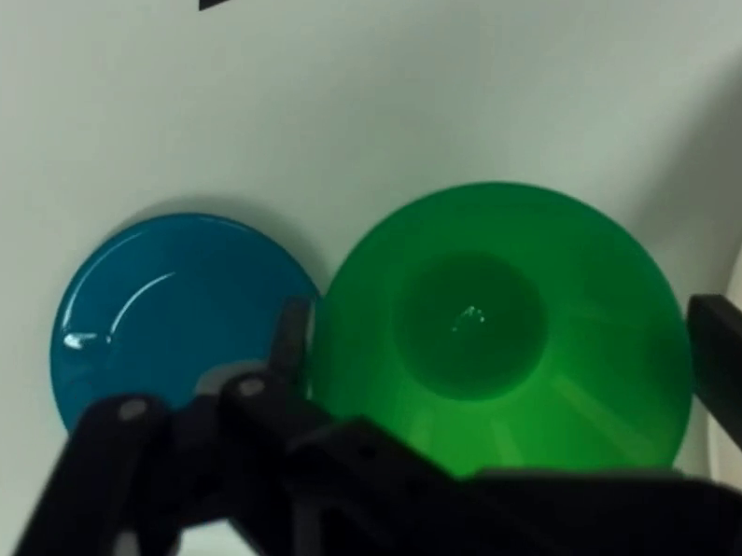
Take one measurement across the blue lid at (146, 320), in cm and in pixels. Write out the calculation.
Real size ≈ 9.0 cm
Edges: (50, 373), (281, 246)
Apparent size = √((281 − 50)² + (373 − 246)²) = 264 px
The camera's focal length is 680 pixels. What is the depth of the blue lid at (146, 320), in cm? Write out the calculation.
Depth = focal length × real size ÷ apparent size = 680 × 9.0 ÷ 264 = 23.2 cm
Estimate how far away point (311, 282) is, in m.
0.220
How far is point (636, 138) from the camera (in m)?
0.210
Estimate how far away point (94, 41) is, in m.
0.239
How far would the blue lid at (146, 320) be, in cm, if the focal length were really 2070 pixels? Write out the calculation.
Depth = focal length × real size ÷ apparent size = 2070 × 9.0 ÷ 264 = 70.6 cm
